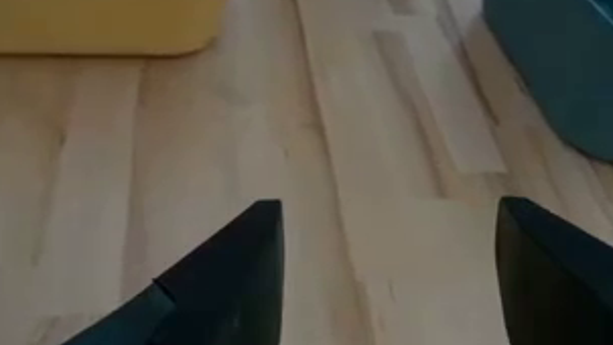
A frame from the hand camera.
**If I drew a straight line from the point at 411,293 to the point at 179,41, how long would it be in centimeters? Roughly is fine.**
26

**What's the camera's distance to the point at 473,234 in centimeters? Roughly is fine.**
45

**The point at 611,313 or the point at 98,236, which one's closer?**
point at 611,313

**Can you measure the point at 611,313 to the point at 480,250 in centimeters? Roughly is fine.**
38

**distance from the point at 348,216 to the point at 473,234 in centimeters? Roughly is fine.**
9

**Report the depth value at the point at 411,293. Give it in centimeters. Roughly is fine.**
41

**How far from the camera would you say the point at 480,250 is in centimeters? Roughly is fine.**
44

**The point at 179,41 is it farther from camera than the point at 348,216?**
Yep

